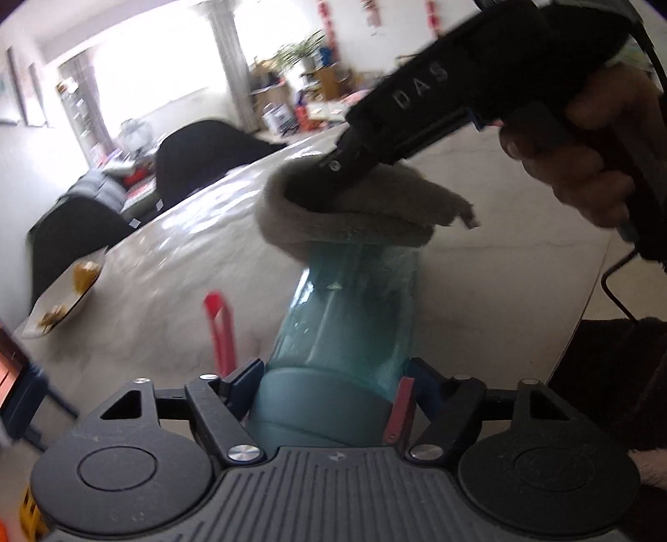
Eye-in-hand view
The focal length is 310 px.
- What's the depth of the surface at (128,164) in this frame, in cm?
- 241.3 cm
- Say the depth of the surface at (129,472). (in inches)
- 1.9 in
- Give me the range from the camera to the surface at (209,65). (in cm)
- 330.1 cm
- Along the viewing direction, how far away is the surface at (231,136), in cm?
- 102.5 cm
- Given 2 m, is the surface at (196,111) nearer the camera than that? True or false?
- false
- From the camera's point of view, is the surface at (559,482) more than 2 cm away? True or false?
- true
